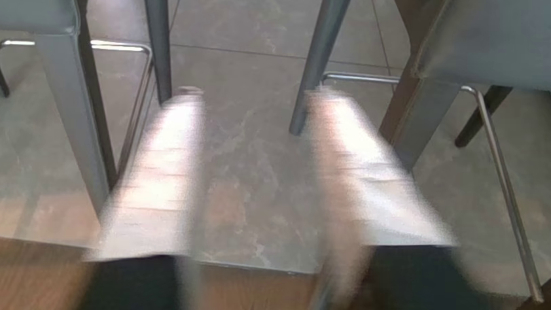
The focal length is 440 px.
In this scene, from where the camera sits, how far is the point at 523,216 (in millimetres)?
964

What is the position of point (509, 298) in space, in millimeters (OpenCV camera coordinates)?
(408, 253, 850)

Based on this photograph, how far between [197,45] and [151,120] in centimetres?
26.3

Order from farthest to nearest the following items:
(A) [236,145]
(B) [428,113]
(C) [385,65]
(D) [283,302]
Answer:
(C) [385,65]
(A) [236,145]
(D) [283,302]
(B) [428,113]

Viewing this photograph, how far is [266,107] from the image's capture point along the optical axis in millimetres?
1046

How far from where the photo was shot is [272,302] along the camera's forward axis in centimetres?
76.8

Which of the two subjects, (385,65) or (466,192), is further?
(385,65)

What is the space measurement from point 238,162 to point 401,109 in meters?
0.551

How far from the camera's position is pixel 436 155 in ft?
3.385

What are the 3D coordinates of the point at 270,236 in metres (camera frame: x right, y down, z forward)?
(-0.014, 0.151, 0.842)

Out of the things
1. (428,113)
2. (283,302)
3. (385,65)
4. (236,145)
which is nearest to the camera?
(428,113)

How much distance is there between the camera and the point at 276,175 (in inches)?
36.57

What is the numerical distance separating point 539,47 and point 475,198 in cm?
68.0

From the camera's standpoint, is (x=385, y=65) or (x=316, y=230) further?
(x=385, y=65)

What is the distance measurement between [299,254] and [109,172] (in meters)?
0.429

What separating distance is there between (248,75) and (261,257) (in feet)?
1.594

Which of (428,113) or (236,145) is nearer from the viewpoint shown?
(428,113)

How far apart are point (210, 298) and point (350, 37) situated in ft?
2.741

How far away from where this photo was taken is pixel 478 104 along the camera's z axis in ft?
3.083

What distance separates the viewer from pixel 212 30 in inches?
47.19

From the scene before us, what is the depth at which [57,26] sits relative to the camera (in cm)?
33.3

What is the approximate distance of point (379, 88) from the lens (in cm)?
113.8

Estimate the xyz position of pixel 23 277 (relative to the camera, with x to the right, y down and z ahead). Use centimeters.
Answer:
(-43.3, 21.2, 71.4)
